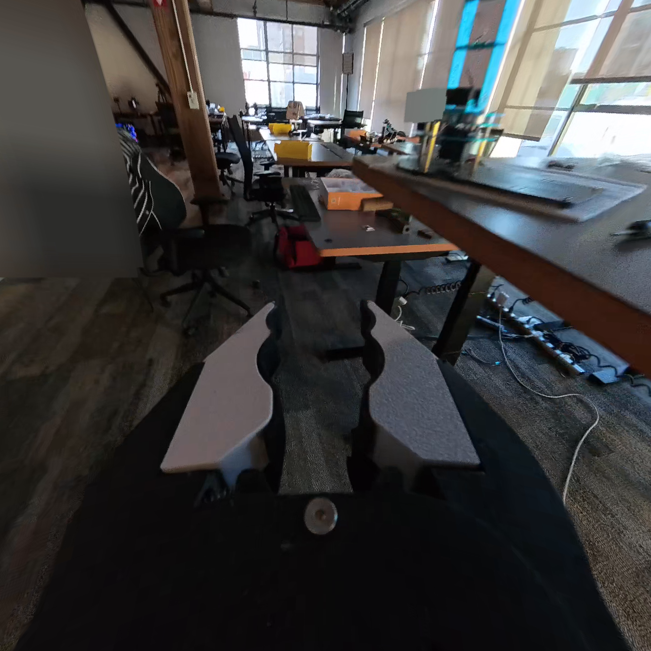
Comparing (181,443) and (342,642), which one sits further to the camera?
(181,443)

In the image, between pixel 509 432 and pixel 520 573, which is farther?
pixel 509 432

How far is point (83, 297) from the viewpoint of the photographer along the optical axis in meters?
1.919

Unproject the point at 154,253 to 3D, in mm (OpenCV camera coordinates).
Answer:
(-933, -393, 1489)

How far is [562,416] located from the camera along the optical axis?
133.4 cm

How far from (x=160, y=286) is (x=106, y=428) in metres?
1.167

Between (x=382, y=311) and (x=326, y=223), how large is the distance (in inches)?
48.07

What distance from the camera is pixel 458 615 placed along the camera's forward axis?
39 mm

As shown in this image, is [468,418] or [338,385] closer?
[468,418]

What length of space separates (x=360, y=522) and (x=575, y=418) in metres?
1.808

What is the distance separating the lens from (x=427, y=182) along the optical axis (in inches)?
15.59

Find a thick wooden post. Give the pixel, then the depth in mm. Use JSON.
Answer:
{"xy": [183, 98], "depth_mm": 2652}

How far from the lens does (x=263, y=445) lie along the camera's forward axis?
7.0 cm

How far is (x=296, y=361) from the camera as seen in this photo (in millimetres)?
1533

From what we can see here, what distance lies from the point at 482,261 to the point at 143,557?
11.84 inches

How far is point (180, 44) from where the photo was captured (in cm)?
242.9

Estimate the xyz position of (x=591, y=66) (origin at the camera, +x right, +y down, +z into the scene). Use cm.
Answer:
(298.3, -291.1, 306.7)

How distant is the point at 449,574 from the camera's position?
4.3 cm
